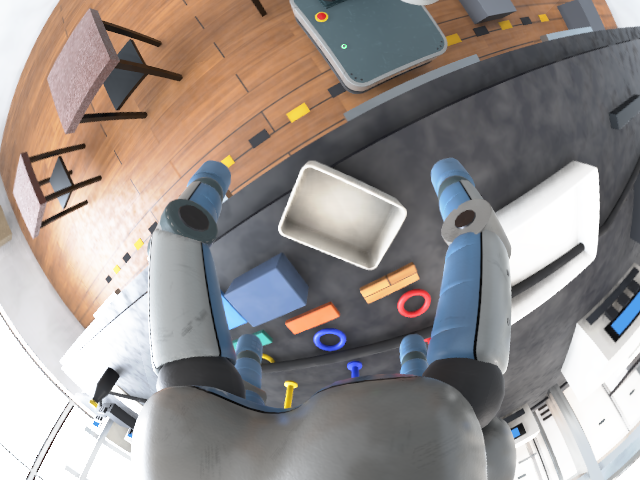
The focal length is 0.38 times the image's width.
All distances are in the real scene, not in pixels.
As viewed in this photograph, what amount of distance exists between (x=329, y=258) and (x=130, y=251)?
1.702 meters

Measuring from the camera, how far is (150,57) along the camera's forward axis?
849mm

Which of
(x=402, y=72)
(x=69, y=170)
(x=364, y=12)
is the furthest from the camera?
(x=69, y=170)

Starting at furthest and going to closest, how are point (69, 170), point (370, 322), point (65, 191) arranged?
point (69, 170), point (65, 191), point (370, 322)

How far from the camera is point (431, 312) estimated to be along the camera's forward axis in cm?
38.3

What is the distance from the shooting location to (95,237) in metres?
1.341

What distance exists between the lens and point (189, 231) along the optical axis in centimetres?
7.0

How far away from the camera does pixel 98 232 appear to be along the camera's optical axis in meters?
1.320

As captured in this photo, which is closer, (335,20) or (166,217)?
(166,217)

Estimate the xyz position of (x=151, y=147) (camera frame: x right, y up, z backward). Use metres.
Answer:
(-0.947, 0.520, -1.075)

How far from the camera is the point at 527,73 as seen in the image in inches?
8.14

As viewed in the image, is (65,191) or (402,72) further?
(65,191)

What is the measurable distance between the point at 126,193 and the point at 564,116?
1.907 meters

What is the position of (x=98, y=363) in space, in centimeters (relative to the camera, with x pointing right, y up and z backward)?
(-89.7, -50.0, -60.4)

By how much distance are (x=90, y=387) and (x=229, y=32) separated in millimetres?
2137

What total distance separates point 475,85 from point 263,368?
613 mm

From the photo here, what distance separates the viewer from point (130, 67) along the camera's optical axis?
564 mm

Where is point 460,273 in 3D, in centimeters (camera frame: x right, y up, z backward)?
(3.9, -0.9, -5.9)

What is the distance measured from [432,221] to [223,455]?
0.342 meters

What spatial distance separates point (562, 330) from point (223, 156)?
152.8 cm

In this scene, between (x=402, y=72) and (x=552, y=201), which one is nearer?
(x=552, y=201)

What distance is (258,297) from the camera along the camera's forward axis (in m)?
0.325

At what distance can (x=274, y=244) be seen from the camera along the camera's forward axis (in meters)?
0.340
